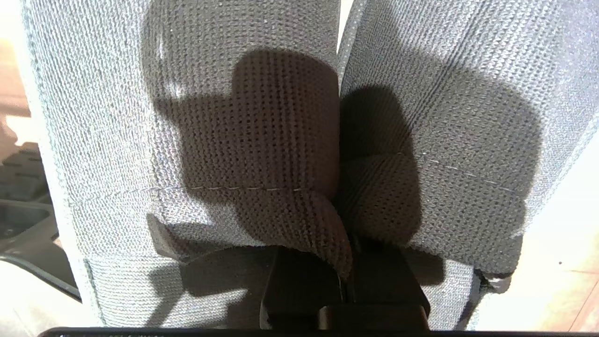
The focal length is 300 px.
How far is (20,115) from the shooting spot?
429mm

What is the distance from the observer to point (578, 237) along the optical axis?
0.50 m

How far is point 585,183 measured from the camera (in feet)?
1.53

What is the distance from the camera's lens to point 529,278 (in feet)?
1.74

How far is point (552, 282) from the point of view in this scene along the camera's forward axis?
0.53m

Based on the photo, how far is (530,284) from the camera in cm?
53.5

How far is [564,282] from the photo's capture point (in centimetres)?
53.0

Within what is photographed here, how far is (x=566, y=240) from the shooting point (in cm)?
50.2

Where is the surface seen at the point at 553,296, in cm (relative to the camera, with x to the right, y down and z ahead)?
(45.6, 23.1, 54.2)

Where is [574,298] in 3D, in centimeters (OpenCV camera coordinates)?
(49.4, 23.6, 54.2)
